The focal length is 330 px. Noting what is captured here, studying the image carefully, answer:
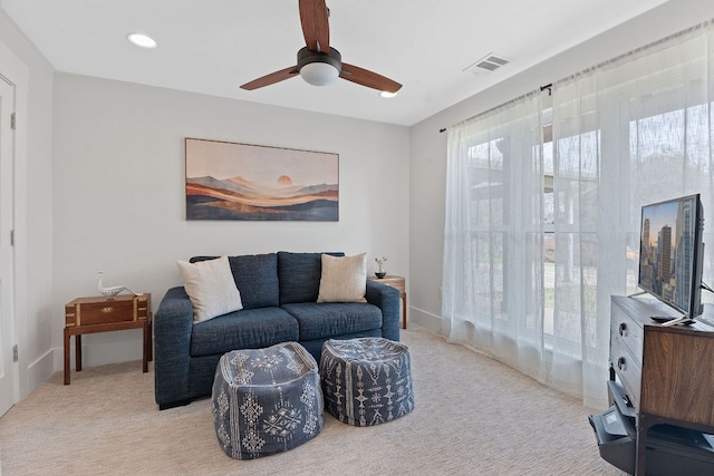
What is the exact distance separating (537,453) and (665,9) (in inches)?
103

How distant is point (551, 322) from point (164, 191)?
355cm

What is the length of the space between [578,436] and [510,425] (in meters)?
0.35

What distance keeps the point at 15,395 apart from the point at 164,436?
4.12ft

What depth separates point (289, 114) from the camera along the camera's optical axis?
12.1 feet

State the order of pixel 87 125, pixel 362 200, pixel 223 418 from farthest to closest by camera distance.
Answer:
1. pixel 362 200
2. pixel 87 125
3. pixel 223 418

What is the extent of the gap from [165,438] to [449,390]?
1835 mm

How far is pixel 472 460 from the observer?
5.57ft

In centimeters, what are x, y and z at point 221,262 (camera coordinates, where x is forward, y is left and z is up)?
(287, 116, -21)

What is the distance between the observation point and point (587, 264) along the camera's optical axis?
230cm

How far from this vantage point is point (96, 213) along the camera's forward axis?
116 inches

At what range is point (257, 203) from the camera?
3.50 m

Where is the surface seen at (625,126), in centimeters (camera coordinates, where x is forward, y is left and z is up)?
(210, -169, 70)

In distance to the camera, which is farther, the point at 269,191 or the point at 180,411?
the point at 269,191

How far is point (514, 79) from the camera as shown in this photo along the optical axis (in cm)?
290

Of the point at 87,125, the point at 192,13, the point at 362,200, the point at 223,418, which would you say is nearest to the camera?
the point at 223,418

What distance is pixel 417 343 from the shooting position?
3.44 metres

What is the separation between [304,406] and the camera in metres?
1.82

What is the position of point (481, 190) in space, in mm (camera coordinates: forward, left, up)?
(3197, -1189, 459)

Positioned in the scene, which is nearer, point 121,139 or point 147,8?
point 147,8

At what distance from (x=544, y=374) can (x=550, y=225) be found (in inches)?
44.9

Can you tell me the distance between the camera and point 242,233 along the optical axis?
11.4 ft
